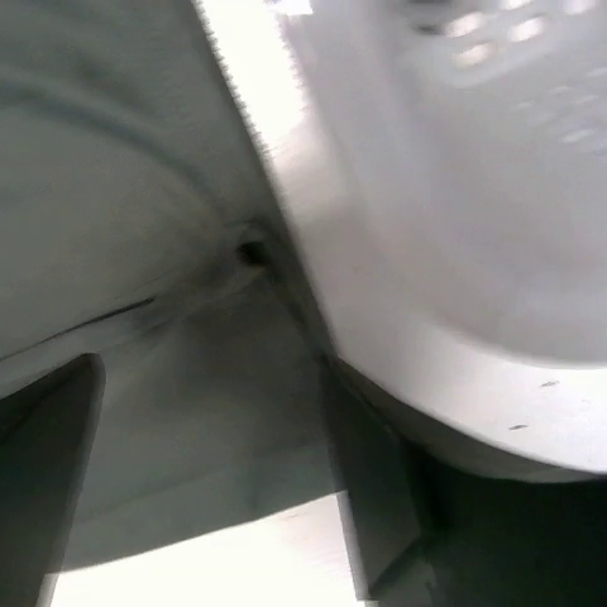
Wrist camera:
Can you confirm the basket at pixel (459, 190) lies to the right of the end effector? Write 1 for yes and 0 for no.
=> 1
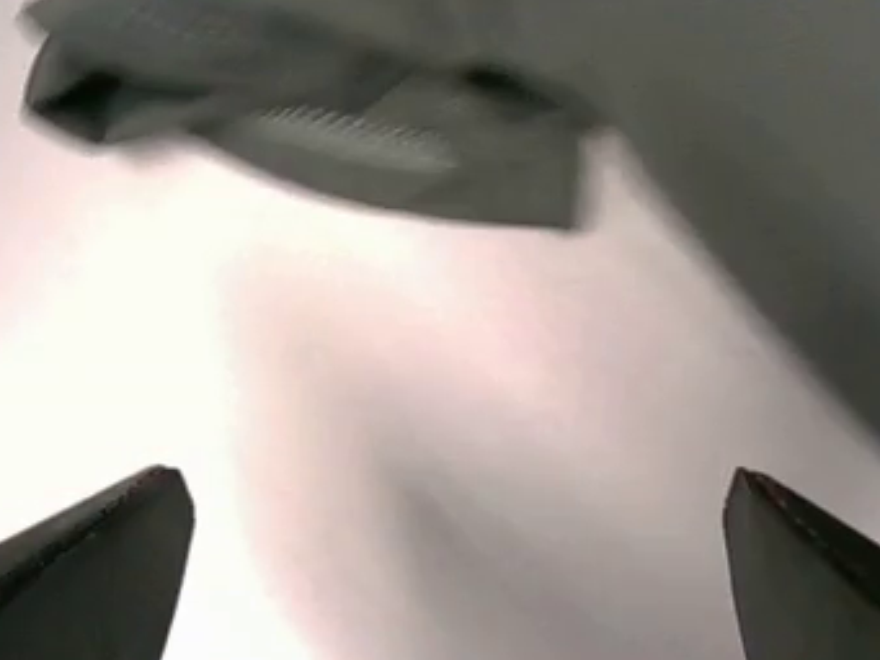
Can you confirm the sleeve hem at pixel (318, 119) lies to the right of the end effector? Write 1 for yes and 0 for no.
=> 0
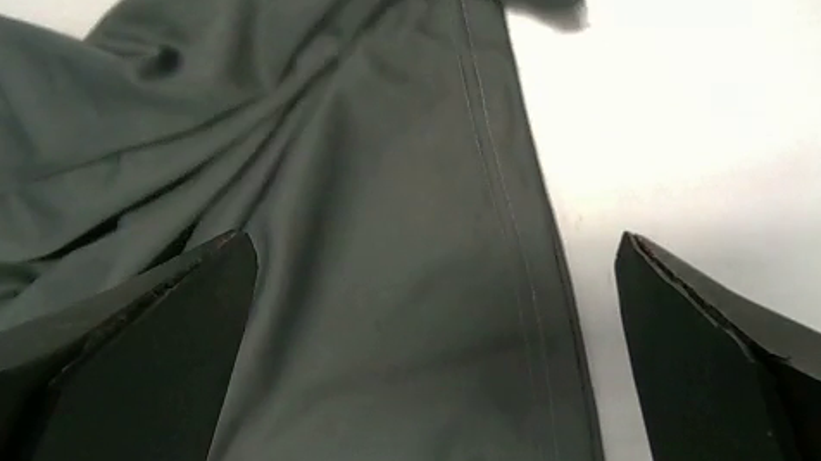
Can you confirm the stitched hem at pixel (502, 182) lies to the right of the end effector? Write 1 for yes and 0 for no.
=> 1
